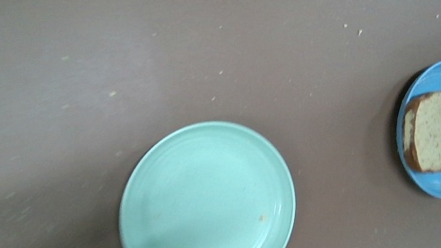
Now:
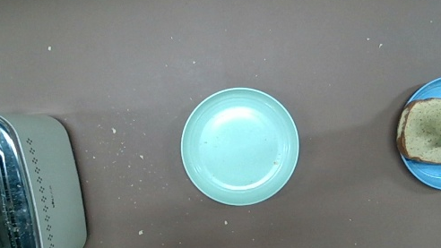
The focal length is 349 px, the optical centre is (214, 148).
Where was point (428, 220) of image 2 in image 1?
[436, 234]
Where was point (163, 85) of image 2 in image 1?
[67, 140]
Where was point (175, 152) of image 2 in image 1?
[111, 244]
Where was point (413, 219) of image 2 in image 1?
[422, 238]
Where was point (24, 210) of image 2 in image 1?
out of view
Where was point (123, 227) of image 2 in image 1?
out of view
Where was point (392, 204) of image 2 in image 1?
[400, 228]
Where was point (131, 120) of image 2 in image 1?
[20, 211]
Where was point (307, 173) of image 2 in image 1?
[303, 219]
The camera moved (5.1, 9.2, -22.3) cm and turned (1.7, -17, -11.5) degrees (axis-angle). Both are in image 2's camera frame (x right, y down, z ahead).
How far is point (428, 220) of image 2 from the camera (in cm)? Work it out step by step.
Same point in image 1: (436, 234)
Lens distortion: small
Without the rotation = (436, 234) rotated by (-1.7, 17, 11.5) degrees = (592, 339)
Disparity in x = 592 - 428 = 164 px
Pixels from centre = 592 - 214 = 378 px
Depth = (focal length * move right - pixels from centre * move ahead) / disparity = (349 * 5.1 - 378 * (-22.3)) / 164 = (1779.9 - (-8429.4)) / 164 = 10209.3 / 164 = 62.3 cm
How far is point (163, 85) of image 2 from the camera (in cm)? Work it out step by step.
Same point in image 1: (67, 140)
Lens distortion: small
Without the rotation = (67, 140) rotated by (-1.7, 17, 11.5) degrees = (181, 133)
Disparity in y = 133 - 85 = 48 px
Pixels from centre = 133 - 148 = -15 px
Depth = (focal length * move down - pixels from centre * move ahead) / disparity = (349 * 9.2 - (-15) * (-22.3)) / 48 = (3210.8 - 334.5) / 48 = 2876.3 / 48 = 59.9 cm
